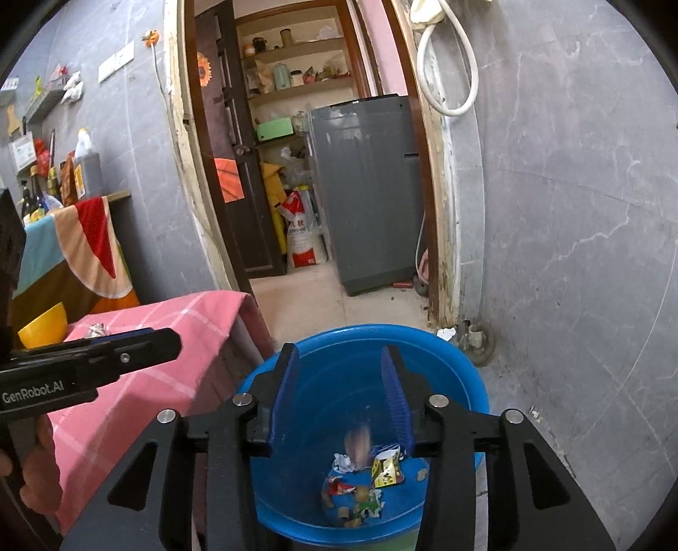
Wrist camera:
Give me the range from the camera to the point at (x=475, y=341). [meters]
The camera is 0.742 meters from the point at (x=475, y=341).
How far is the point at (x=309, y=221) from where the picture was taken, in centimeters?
Maybe 158.0 centimeters.
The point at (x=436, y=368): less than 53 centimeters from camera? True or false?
True
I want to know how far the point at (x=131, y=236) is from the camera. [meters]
Roughly 0.639 meters.
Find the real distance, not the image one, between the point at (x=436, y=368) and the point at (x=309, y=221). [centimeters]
It comes to 142.3 centimeters.
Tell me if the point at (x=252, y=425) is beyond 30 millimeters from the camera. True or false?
True
